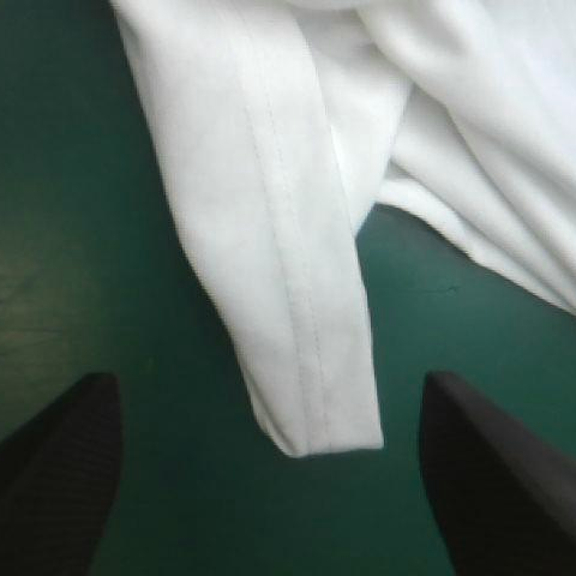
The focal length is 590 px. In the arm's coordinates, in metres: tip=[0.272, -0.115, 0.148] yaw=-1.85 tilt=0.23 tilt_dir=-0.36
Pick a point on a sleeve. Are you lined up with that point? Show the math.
Sleeve: at (303, 348)
Going straight down, the gripper lands at: (271, 349)
Offset right in the image: about 0.009 m
Offset up in the image: about -0.002 m
Image right, in the arm's axes = (cos(yaw), sin(yaw)) = (cos(-1.85), sin(-1.85)) = (-0.276, -0.961)
Image up, in the arm's axes = (-sin(yaw), cos(yaw)) = (0.961, -0.276)
Move = offset right * image right + offset up * image up = 0.009 * (-0.276, -0.961) + (-0.002) * (0.961, -0.276) = (-0.004, -0.008) m
Target = tip + move = (0.272, -0.115) + (-0.004, -0.008) = (0.268, -0.123) m
Distance to move = sqrt((-0.004)^2 + (-0.008)^2) = 0.009 m
Lined up (within 0.02 m)? 0.009 < 0.02, so yes
